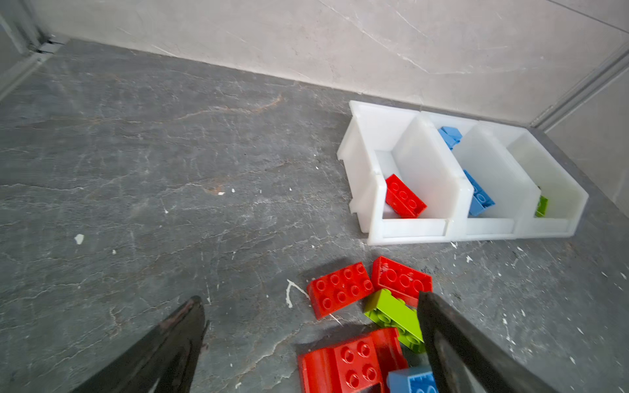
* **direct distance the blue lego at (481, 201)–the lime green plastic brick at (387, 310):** 0.226 metres
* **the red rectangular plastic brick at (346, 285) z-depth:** 0.226 metres
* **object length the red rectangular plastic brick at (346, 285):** 0.066 metres
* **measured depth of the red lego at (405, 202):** 0.312 metres
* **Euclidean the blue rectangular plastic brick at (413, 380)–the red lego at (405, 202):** 0.191 metres
